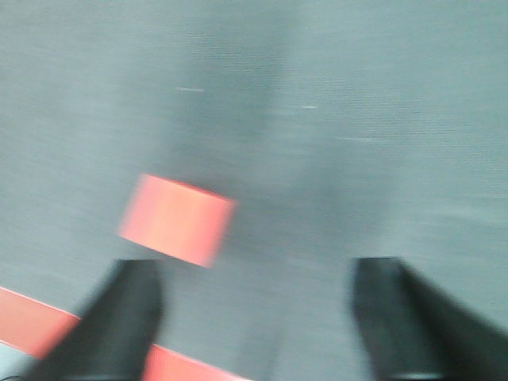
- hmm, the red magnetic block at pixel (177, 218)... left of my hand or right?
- Left
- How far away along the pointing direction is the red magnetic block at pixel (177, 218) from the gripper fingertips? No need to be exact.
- 7 centimetres
